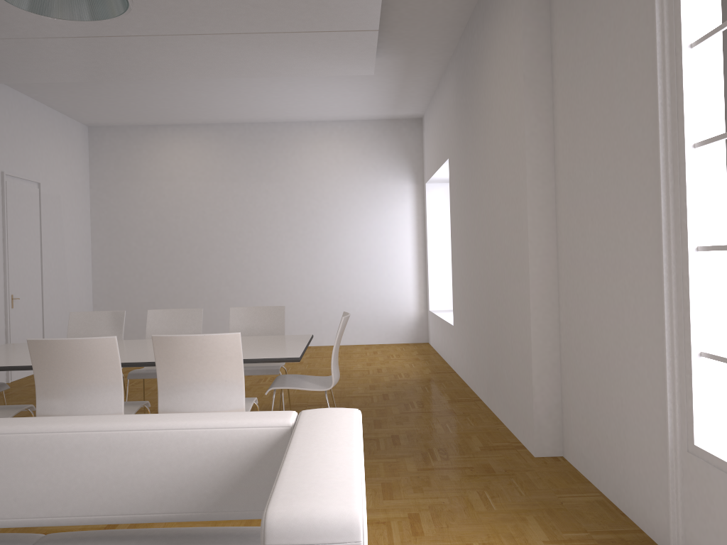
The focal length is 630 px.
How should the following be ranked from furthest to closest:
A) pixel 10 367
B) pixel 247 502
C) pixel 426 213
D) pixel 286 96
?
pixel 426 213, pixel 286 96, pixel 10 367, pixel 247 502

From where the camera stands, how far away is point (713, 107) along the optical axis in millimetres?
2341

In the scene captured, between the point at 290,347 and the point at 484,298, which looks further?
the point at 484,298

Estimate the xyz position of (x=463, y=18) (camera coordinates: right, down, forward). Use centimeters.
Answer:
(93, -222, 580)

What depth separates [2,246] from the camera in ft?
23.9

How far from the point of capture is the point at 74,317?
211 inches

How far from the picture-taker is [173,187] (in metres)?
9.76

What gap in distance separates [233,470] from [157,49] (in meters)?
5.13

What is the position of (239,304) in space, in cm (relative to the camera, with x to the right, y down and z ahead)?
(-192, 69, 977)

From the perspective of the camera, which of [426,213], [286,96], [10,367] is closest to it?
[10,367]

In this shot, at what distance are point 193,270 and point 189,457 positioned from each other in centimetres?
835

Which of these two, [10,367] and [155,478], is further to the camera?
[10,367]

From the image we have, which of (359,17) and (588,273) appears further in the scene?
(359,17)

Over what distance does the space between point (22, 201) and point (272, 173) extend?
351 centimetres

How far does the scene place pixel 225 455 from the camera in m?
1.71

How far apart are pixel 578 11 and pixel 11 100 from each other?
677 cm

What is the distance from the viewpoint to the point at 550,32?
13.3ft

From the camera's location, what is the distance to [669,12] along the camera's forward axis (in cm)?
255

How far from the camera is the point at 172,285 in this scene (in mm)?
9754

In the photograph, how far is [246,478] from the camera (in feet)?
5.56

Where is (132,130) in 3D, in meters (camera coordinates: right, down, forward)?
(-3.58, -1.99, 9.75)

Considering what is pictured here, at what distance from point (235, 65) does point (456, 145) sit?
2433mm

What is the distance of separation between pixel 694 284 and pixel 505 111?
2.41m
